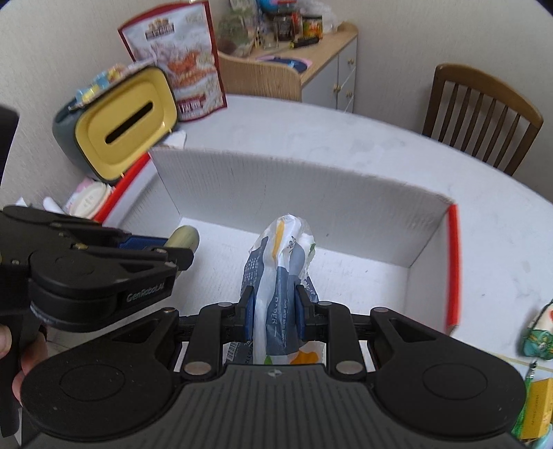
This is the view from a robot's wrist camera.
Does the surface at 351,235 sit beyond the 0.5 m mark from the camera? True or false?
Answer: False
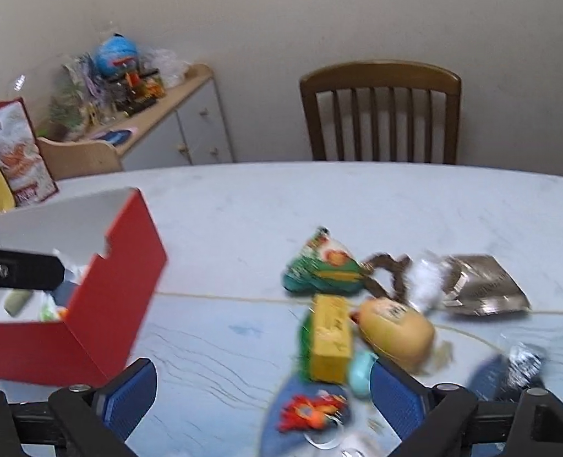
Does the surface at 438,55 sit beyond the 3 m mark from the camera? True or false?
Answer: False
